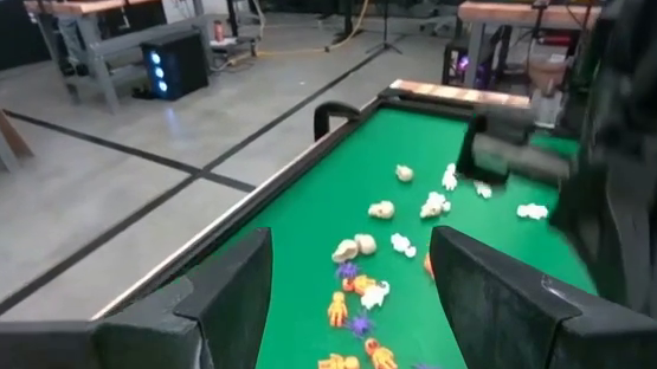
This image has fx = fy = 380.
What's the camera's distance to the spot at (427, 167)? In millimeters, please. The spot at (427, 167) appears at a camera distance of 625 mm.
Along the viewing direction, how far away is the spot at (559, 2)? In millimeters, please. Looking through the camera, the spot at (559, 2) is about 1428 mm away.
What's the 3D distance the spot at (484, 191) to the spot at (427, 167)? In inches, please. A string stretched from the spot at (484, 191) to the spot at (427, 167) would measure 3.9 in.
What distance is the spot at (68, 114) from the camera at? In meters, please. From the viewpoint of this photo, the spot at (68, 114) is 2.997 m away.
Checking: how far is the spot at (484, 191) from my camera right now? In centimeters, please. The spot at (484, 191) has a depth from the camera of 56.0 cm.
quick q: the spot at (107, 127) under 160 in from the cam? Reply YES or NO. YES
